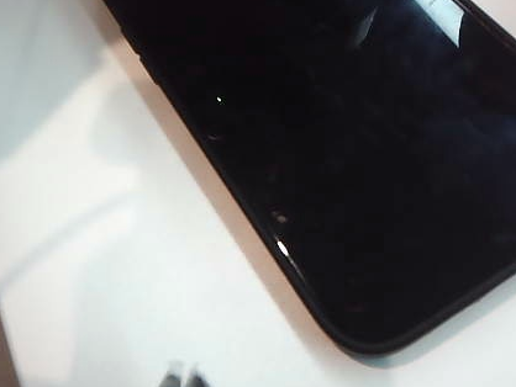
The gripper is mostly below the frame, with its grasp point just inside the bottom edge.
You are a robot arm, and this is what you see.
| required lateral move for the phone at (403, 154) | Right |
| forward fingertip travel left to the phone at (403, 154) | 5.9 centimetres |
